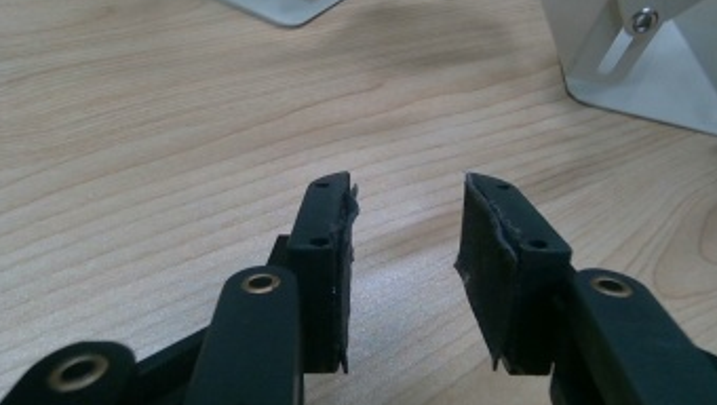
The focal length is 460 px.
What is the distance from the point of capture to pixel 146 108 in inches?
6.70

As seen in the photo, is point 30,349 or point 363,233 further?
point 363,233

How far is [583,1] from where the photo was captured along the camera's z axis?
0.676 feet

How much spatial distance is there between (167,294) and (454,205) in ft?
0.31

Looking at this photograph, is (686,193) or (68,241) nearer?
(68,241)

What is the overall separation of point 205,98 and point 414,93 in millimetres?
88

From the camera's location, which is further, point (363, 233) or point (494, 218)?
point (363, 233)

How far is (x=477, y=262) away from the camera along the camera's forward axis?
0.09 metres

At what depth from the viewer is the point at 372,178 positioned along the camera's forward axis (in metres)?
0.16

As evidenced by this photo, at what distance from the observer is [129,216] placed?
5.48 inches

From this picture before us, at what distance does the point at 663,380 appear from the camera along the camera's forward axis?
5.2 centimetres

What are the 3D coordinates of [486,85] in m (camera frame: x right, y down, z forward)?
(0.060, -0.056, 0.215)

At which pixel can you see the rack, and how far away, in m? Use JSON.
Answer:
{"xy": [677, 70], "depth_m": 0.252}

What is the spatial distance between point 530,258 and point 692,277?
122 mm

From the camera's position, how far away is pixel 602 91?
0.22 meters

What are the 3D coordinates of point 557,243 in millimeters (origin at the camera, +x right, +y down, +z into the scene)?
(32, 7, 73)

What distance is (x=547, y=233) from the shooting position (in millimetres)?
76

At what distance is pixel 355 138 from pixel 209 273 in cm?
7.6
